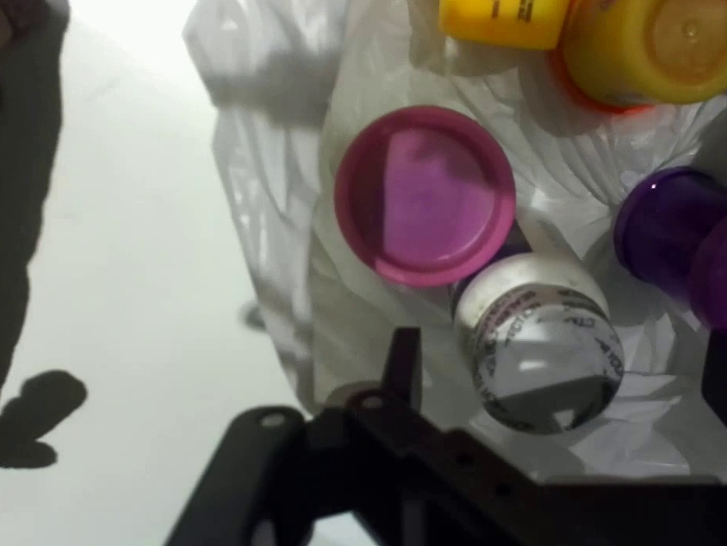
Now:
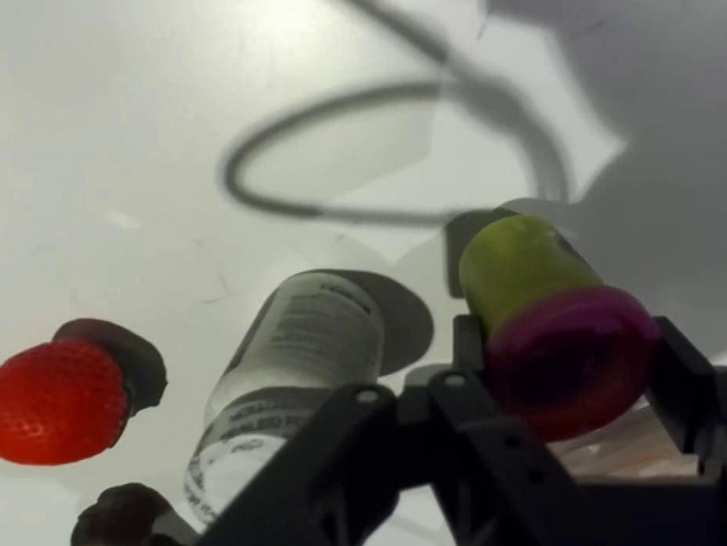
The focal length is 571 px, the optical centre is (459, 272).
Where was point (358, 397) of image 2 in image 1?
on the gripper
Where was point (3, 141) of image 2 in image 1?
out of view
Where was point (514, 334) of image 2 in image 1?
out of view
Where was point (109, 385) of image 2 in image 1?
out of view
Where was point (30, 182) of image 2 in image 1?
out of view
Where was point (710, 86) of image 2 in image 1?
out of view
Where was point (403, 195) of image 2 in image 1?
out of view
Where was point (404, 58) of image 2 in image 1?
out of view
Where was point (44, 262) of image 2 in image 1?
out of view
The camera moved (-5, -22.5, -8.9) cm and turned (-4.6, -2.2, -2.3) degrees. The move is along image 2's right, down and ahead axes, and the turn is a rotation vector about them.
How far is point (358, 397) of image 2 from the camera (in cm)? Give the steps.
In image 1: it moves with the camera, so can't triangulate
Depth: about 11.5 cm
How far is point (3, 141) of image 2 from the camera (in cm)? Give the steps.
In image 1: out of view, so can't triangulate
Depth: about 18.6 cm
